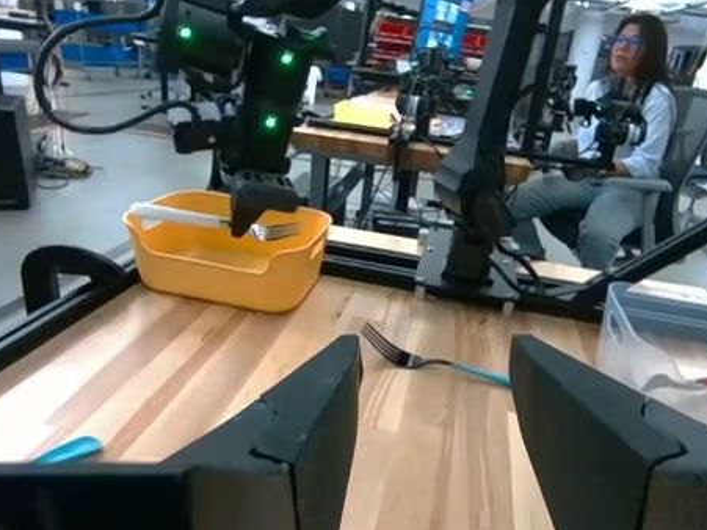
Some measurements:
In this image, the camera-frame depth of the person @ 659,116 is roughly 157 centimetres.
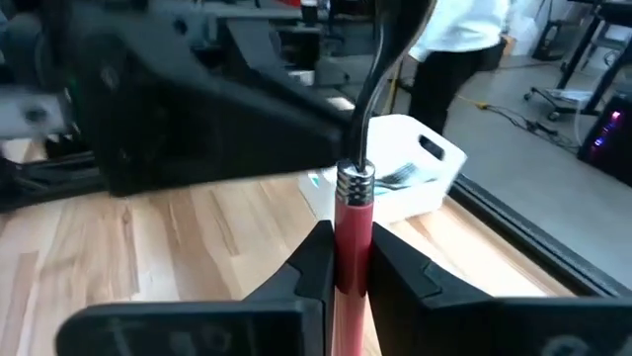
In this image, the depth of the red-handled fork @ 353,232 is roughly 9 centimetres.
